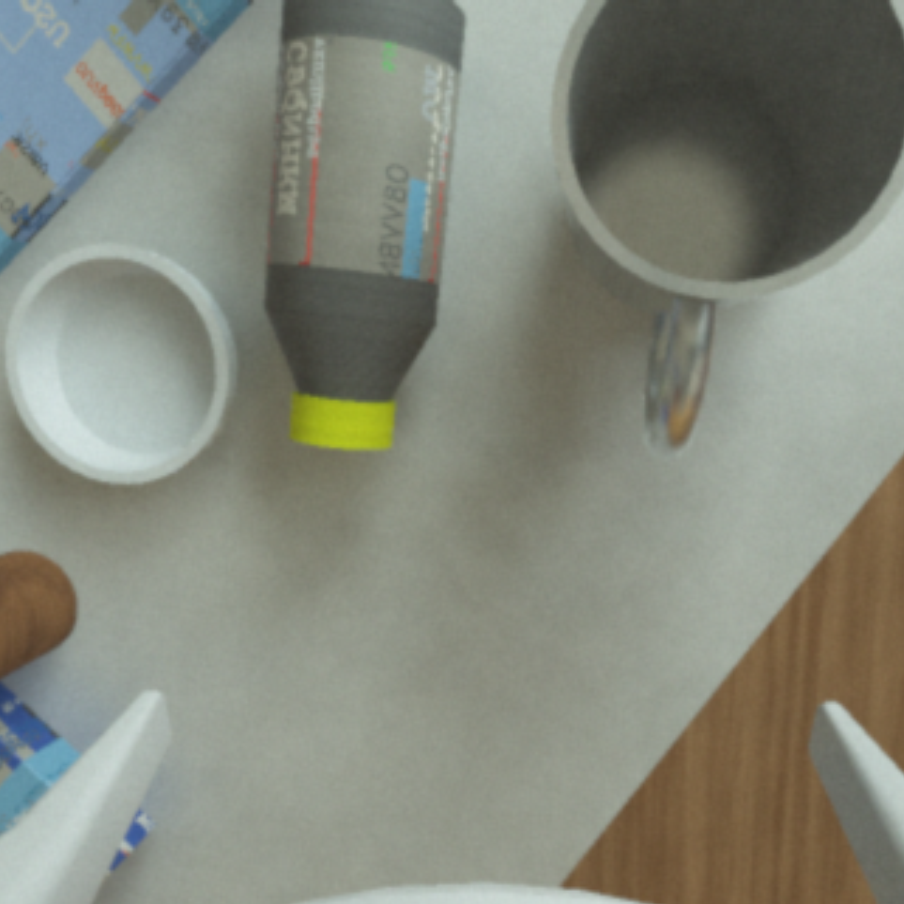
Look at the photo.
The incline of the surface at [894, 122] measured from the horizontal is 90°.
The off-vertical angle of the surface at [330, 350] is 63°.
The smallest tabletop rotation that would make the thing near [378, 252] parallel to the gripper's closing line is 84°.
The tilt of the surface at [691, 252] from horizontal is 0°.
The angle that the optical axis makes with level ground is 79°.
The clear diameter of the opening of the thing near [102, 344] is 7 centimeters.
